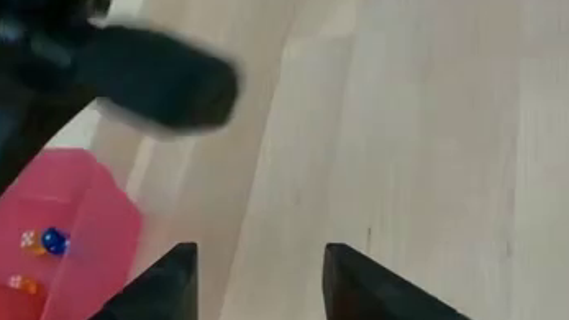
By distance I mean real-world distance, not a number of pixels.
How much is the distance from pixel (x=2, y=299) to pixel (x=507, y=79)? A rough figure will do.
0.30 m
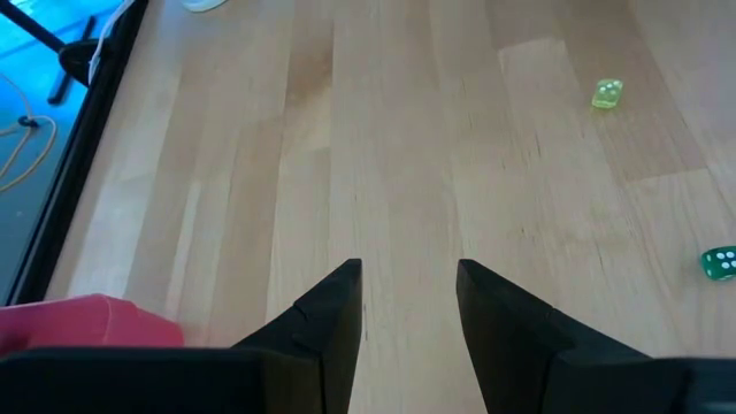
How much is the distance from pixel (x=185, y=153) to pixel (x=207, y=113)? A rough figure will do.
0.05 m
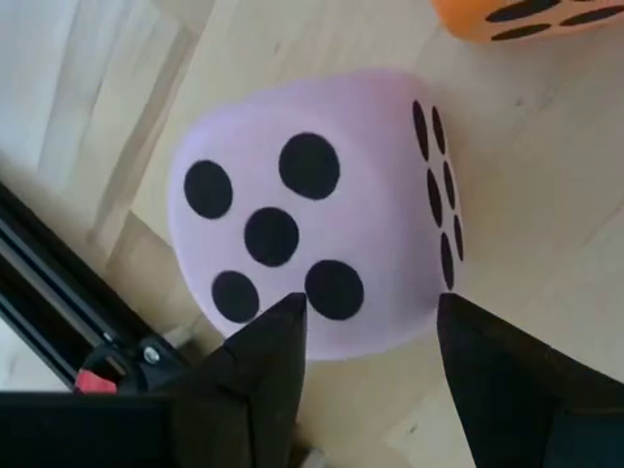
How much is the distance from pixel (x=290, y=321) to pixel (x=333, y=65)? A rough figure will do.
0.13 m
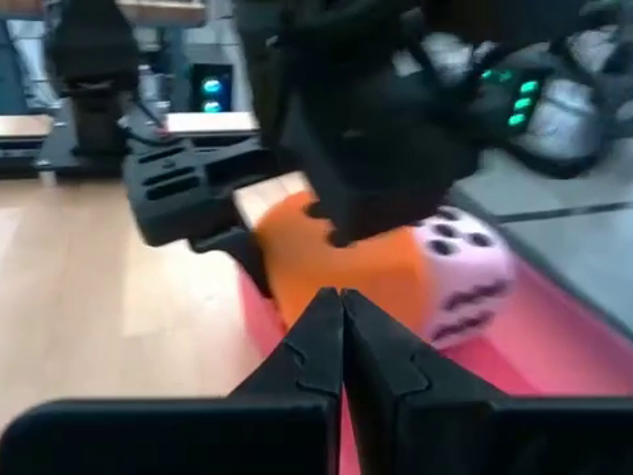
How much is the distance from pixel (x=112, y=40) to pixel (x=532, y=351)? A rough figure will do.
0.45 m
